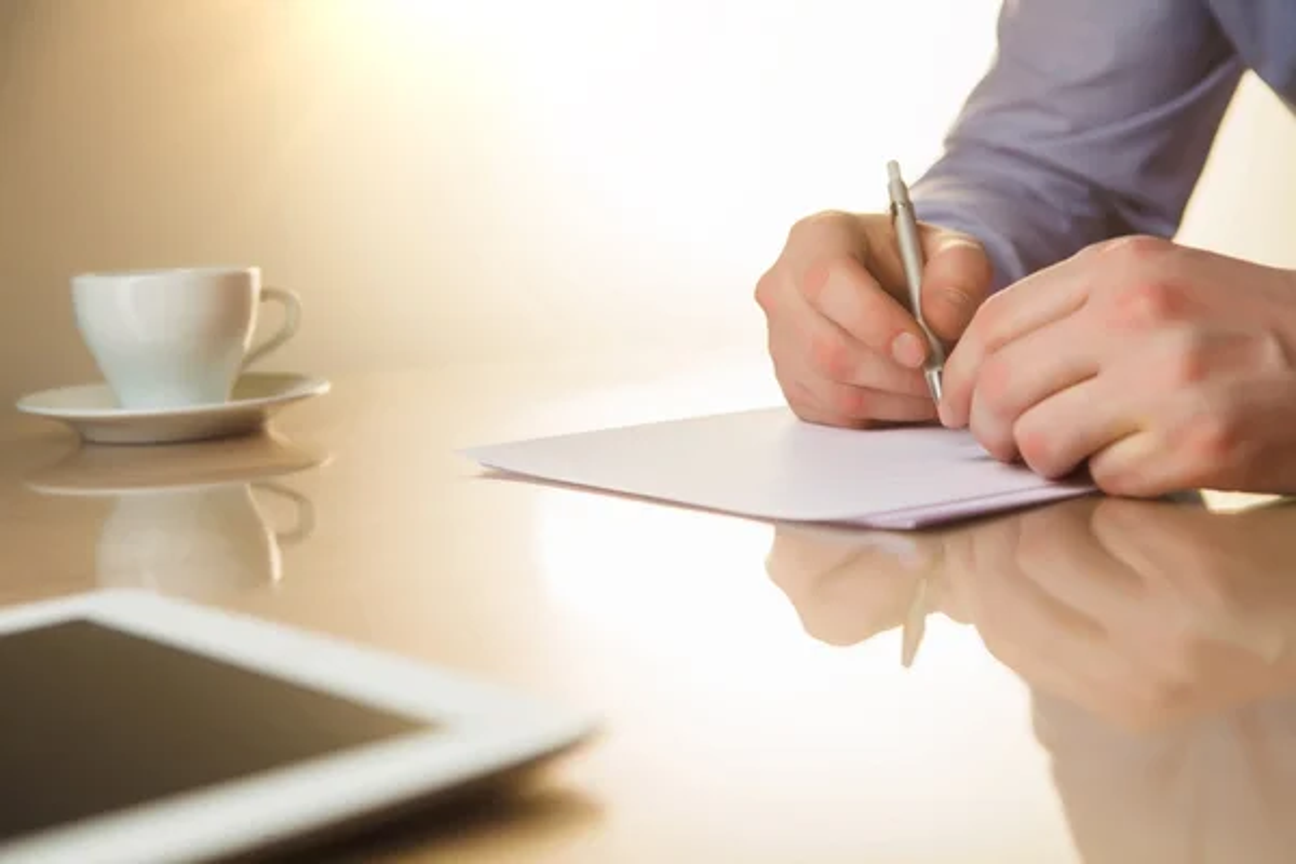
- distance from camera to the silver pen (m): 1.19
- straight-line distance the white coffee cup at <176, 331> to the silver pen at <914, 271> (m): 0.40
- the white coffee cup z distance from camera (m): 1.31
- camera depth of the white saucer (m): 1.29
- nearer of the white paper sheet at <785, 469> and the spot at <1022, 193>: white paper sheet at <785, 469>
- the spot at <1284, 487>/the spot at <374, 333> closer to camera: spot at <1284, 487>
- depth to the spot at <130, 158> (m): 1.56
